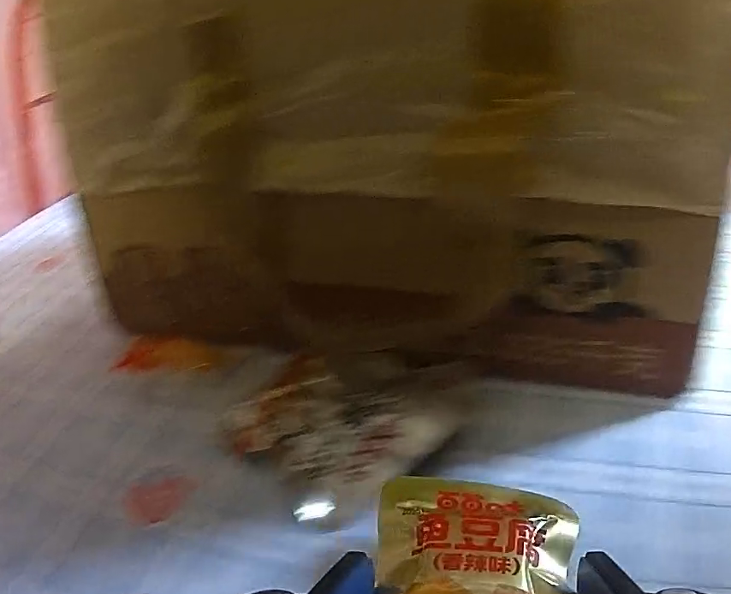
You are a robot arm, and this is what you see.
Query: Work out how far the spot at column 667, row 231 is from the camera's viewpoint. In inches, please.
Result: 7.7 in
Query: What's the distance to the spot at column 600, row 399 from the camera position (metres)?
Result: 0.232 m
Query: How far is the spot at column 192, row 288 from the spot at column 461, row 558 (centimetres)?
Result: 20.5 cm
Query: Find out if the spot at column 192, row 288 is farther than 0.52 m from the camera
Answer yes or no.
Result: No
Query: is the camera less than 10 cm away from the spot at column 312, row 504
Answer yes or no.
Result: No
